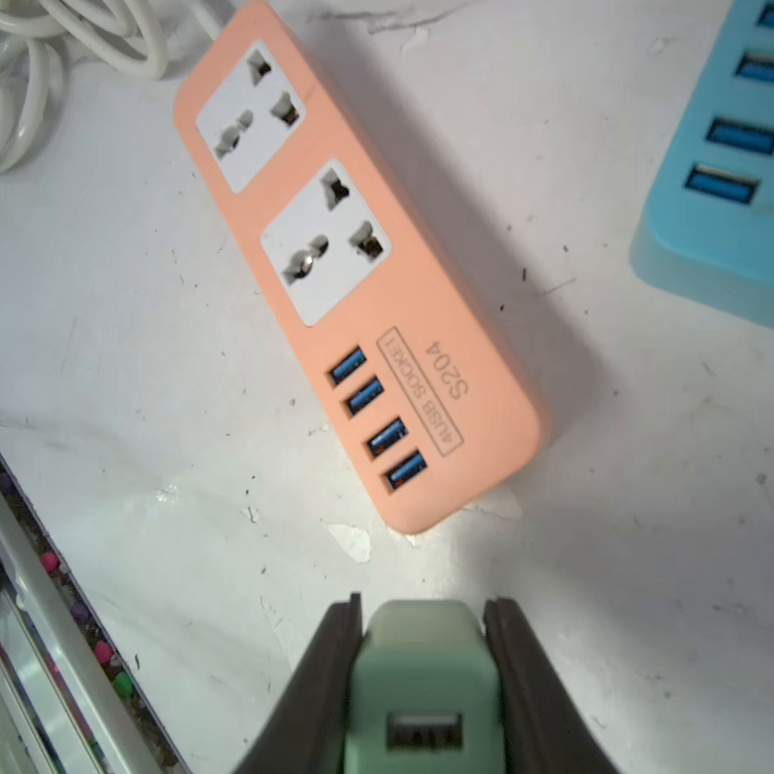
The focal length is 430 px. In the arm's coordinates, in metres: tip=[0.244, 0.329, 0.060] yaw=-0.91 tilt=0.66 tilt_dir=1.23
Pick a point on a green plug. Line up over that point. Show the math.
Green plug: pixel (428, 669)
Where the gripper would land: (423, 626)
Offset right in the image ≈ 0.009 m
Offset up in the image ≈ 0.004 m
Image right, in the arm's axes = (cos(yaw), sin(yaw)) = (cos(-0.91), sin(-0.91)) = (0.614, -0.790)
Image up, in the arm's axes = (-sin(yaw), cos(yaw)) = (0.790, 0.614)
Move = offset right * image right + offset up * image up = 0.009 * (0.614, -0.790) + 0.004 * (0.790, 0.614) = (0.009, -0.005) m
Goal = tip + move = (0.244, 0.329) + (0.009, -0.005) = (0.253, 0.324) m
Length of the move = sqrt(0.009^2 + (-0.005)^2) = 0.010 m
Lined up before moving (within 0.02 m)? 0.010 < 0.02, so yes
